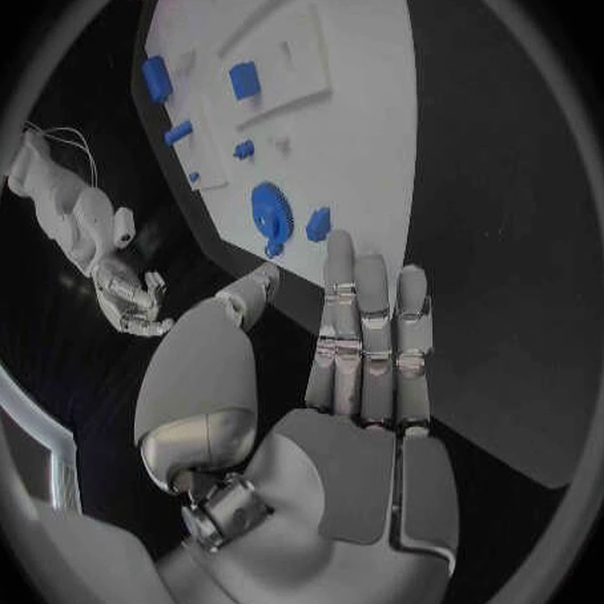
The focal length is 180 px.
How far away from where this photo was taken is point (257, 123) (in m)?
0.14

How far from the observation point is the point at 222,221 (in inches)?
13.05

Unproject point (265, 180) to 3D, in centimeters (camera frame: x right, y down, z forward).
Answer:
(-4.0, -10.7, 18.0)

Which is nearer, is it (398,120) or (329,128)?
(398,120)

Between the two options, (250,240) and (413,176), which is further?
(250,240)

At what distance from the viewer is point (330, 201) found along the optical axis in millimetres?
146

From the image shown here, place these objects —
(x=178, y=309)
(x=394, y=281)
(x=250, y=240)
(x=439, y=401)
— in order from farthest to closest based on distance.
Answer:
1. (x=178, y=309)
2. (x=250, y=240)
3. (x=439, y=401)
4. (x=394, y=281)

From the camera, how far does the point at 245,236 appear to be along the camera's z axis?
301 millimetres

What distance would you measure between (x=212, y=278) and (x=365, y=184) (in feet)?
3.47

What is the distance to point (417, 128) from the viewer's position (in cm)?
7.6

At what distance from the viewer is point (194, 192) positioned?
1.200ft

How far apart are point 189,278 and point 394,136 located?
128.8 centimetres

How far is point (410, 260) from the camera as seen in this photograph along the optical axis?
0.14 metres

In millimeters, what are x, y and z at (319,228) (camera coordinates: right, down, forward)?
(15, -49, 146)

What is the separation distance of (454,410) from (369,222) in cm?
24.7

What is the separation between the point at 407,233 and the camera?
121mm

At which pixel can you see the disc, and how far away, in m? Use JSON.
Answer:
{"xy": [269, 210], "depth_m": 0.180}

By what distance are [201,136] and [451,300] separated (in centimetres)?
31.7
